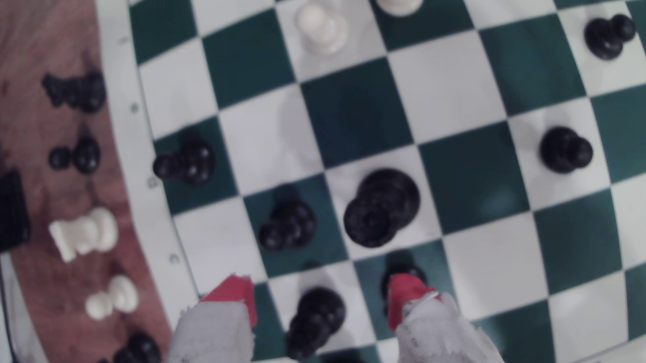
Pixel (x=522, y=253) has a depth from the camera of 17.0 centimeters.
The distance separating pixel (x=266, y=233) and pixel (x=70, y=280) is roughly 14.5 centimeters.
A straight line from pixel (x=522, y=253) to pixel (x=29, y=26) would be 30.5 centimeters long.
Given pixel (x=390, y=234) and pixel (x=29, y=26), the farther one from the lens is pixel (x=29, y=26).
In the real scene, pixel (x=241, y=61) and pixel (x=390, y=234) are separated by 10.2 centimeters, point to point.
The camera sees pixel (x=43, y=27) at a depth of 22.2 centimeters.
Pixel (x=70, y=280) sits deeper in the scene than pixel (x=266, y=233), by 6.3 centimeters.
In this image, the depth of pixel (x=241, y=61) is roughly 19.1 centimeters.
